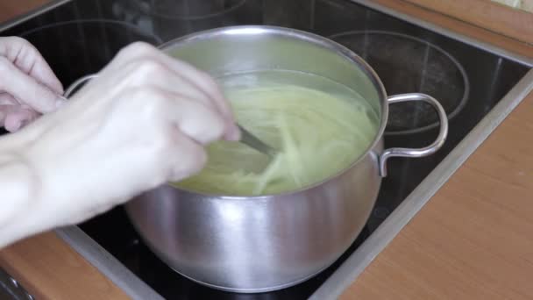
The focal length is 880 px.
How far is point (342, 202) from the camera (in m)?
0.64
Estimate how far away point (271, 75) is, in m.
0.87
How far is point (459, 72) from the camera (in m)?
0.92
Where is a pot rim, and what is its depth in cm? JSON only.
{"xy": [314, 41], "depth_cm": 77.9}
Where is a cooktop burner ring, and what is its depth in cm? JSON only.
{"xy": [418, 77], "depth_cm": 92.8}
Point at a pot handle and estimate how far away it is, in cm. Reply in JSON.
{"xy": [420, 150], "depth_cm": 67.0}
